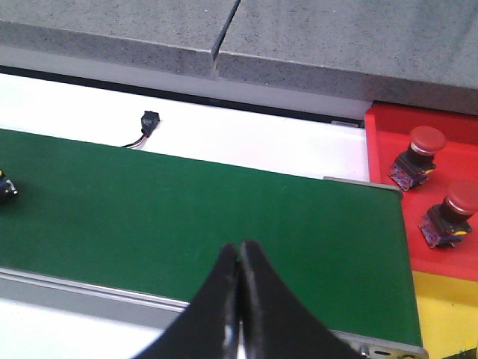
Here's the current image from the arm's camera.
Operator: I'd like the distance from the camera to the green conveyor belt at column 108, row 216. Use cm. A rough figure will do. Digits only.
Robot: 33
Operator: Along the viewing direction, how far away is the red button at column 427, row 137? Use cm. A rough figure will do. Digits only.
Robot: 41
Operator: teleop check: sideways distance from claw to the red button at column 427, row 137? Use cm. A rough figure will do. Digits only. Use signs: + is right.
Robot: 20
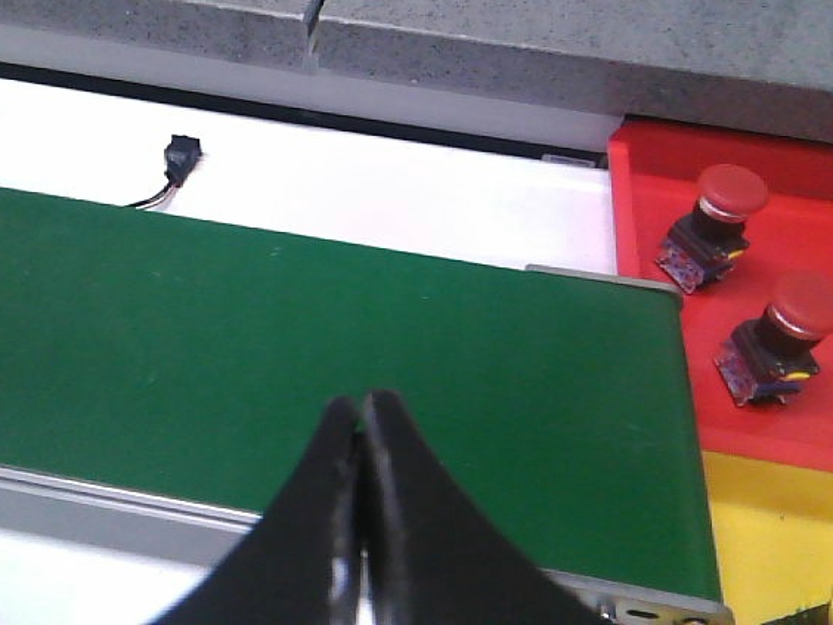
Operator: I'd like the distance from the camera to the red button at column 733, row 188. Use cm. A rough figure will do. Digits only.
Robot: 41
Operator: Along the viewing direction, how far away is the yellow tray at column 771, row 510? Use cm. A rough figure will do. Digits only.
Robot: 36
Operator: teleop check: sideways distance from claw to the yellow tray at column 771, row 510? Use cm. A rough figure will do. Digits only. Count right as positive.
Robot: 20
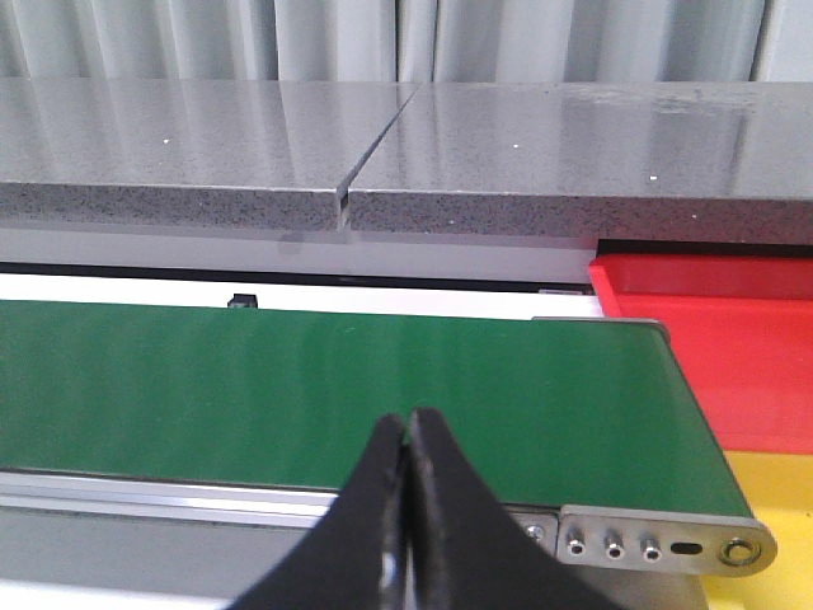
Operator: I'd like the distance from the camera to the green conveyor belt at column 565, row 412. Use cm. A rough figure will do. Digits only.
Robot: 30
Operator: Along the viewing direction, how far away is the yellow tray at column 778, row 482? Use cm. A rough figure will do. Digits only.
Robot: 33
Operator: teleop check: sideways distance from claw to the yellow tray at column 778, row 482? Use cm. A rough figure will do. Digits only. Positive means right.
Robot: 19
